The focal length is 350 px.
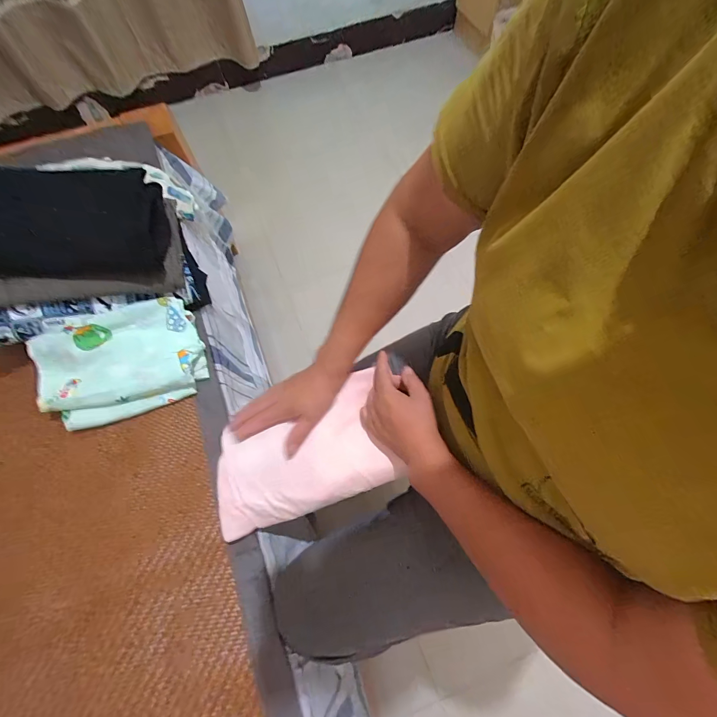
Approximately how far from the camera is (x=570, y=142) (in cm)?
18.4

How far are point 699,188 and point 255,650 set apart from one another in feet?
1.95

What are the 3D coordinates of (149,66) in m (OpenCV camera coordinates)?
(-0.991, -1.387, 1.639)

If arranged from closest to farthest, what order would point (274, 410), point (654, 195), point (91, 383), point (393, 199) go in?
point (654, 195) → point (393, 199) → point (274, 410) → point (91, 383)

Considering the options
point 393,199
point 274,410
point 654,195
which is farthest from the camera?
point 274,410

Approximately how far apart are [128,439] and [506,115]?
1.990 ft

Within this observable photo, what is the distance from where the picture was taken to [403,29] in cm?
156.4

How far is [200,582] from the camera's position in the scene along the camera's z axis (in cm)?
46.4

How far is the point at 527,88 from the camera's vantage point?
200 millimetres

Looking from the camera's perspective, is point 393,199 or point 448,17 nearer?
point 393,199

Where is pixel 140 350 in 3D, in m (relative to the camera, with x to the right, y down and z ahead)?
(-0.343, -0.013, 0.545)

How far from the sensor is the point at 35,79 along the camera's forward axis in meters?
1.43

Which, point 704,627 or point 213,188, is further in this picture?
point 213,188

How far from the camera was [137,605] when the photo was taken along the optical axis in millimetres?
452

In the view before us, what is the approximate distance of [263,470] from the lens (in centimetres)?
45.9

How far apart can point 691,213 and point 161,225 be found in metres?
0.62

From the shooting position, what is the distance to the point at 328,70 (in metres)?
1.62

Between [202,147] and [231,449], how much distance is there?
1.19 m

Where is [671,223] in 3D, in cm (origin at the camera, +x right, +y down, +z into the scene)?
(14.5, -6.2, 15.9)

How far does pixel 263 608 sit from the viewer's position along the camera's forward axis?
45.7 cm

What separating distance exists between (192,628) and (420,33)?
2.22 m

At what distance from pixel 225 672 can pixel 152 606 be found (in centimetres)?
12.5

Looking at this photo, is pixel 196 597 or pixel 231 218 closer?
pixel 196 597
